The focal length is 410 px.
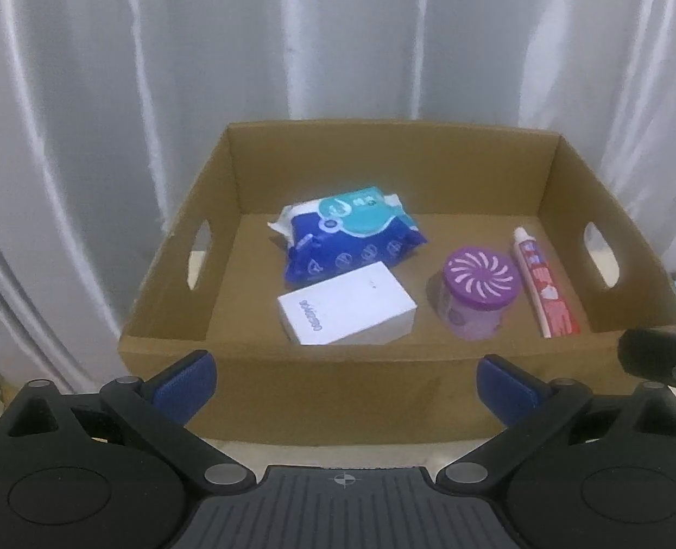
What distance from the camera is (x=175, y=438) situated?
0.072 m

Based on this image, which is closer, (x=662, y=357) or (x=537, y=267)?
(x=662, y=357)

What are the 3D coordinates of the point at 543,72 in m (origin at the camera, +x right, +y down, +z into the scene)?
(0.275, -0.272, 0.443)

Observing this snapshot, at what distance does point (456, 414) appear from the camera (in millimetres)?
241

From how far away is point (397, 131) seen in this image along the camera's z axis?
1.234ft

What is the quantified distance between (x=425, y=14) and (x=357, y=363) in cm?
41.8

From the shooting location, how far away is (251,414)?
24.2 centimetres

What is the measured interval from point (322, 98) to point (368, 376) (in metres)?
0.363

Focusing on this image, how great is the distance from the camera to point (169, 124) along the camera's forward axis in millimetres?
499

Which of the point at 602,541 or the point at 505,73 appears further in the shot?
the point at 505,73

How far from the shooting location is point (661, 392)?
0.247ft

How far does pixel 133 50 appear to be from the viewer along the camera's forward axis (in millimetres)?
426

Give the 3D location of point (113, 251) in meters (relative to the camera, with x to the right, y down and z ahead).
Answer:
(-0.337, -0.035, 0.542)

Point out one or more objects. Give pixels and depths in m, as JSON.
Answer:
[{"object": "white carton", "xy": [346, 311], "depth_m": 0.314}, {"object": "open cardboard box", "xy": [259, 371], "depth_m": 0.210}, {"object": "red toothpaste tube", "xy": [544, 289], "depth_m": 0.357}, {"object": "purple round tub", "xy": [479, 292], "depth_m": 0.307}, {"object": "blue wipes pack", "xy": [351, 238], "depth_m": 0.348}]

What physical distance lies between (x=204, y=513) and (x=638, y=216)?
2.659 feet

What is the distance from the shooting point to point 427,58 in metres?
0.438

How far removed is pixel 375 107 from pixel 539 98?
232mm
